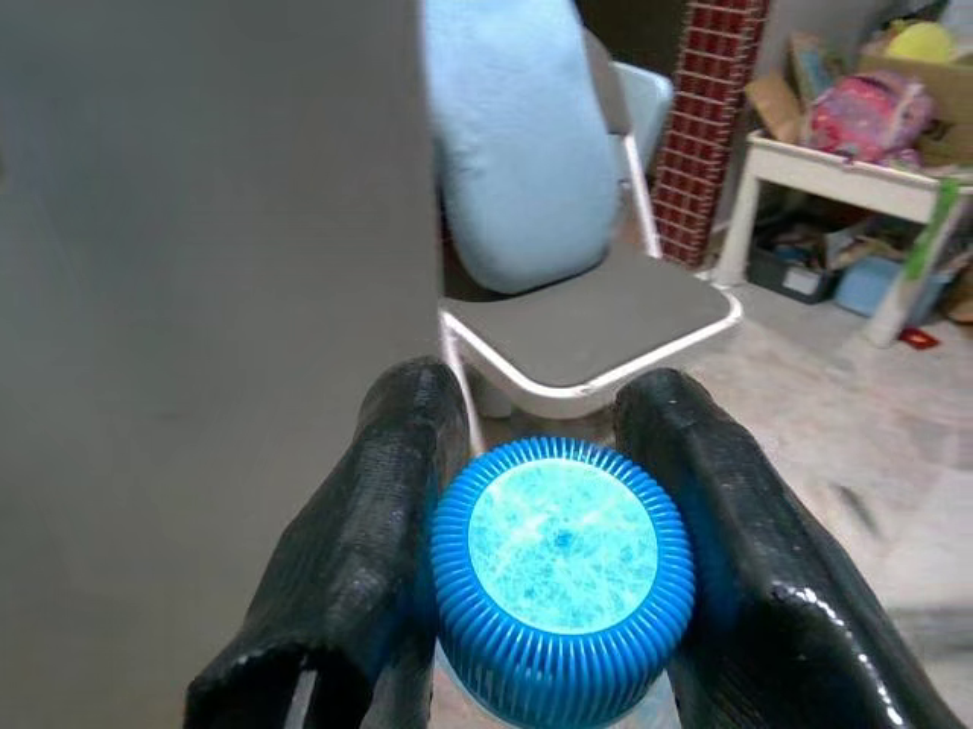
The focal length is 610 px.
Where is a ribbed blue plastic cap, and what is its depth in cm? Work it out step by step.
Position in the image: (563, 561)
Opposite edges: (435, 583), (692, 583)
Size in pixels = 692 - 435 = 257 px
Real size ~ 2.8 cm
Distance = focal length * real size / size in pixels = 610 * 2.8 / 257 = 6.6 cm
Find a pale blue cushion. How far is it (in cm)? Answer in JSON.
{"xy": [525, 152], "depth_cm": 86.9}
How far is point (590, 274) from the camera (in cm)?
96.9
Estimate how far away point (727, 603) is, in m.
0.060
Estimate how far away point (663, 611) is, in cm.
6.5
